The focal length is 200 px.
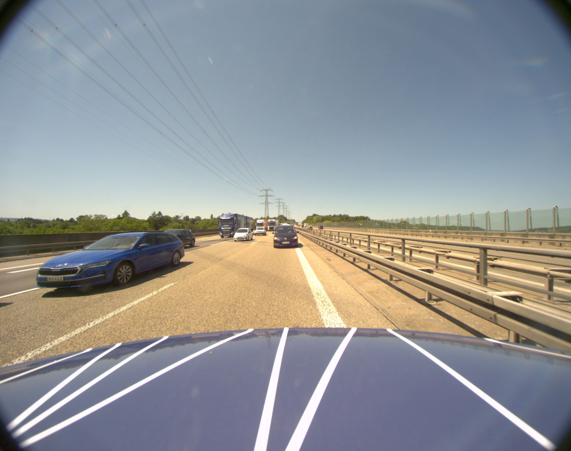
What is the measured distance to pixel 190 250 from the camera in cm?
1475

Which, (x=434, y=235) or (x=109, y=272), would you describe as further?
(x=434, y=235)

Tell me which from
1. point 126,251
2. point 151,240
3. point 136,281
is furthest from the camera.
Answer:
point 151,240

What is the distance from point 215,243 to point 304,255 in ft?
43.1

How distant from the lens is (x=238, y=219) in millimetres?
33855

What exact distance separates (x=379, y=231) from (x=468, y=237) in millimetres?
26918

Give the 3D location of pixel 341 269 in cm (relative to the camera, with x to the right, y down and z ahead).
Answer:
(192, 148, 704)

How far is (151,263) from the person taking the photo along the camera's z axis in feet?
21.9

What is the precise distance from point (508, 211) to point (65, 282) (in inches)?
1346

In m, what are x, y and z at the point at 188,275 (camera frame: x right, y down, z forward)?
(-3.52, 1.72, 7.21)

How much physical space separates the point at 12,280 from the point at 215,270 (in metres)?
7.15

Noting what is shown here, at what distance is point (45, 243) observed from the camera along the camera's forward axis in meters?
13.8

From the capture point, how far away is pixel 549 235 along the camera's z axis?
60.1 ft

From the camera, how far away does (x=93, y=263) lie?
5091mm

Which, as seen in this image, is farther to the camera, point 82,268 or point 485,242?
point 485,242

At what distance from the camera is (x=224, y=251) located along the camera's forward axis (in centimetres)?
1422

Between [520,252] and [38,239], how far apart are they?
32858mm

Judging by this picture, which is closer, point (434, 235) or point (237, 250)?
point (237, 250)

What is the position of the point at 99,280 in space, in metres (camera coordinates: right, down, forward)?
(-4.62, 1.30, 4.94)

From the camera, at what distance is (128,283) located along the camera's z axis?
573 cm

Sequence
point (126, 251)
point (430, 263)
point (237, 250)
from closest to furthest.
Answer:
point (126, 251)
point (430, 263)
point (237, 250)

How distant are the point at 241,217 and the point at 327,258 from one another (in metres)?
29.5

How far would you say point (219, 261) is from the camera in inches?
400
